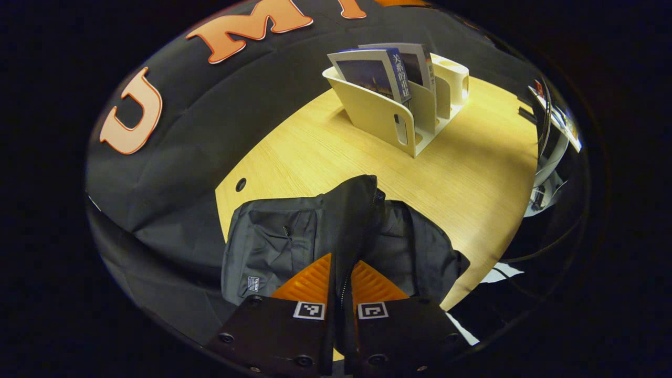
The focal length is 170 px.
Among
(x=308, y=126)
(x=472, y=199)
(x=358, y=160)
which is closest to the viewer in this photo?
(x=472, y=199)

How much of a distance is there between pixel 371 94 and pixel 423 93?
10.6 centimetres

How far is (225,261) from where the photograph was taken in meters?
0.281

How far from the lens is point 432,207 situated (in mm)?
263

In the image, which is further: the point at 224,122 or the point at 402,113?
the point at 224,122

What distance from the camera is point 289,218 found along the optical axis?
315 mm

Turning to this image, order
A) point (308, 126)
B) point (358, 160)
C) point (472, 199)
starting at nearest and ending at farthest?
point (472, 199) < point (358, 160) < point (308, 126)

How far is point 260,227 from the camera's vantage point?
1.018 ft

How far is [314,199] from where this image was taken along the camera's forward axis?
1.093 ft

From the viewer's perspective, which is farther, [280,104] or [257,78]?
[280,104]

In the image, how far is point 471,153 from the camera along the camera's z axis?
0.883ft

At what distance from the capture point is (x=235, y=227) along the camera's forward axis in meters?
0.320

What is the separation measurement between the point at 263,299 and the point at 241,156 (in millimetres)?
678

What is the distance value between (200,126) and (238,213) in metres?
0.376

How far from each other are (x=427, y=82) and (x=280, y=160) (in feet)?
1.512

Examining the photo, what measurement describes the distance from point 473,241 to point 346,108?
433 millimetres

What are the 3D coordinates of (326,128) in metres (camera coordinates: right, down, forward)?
(-0.021, -0.219, 0.471)

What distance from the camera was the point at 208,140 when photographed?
0.442m

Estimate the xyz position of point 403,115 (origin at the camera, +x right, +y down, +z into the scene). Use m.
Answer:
(0.118, -0.149, 0.238)

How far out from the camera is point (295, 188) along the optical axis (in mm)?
406

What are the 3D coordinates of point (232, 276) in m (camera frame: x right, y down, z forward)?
(-0.213, 0.199, 0.264)

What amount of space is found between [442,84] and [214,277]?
0.988 m

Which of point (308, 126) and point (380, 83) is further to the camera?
point (308, 126)
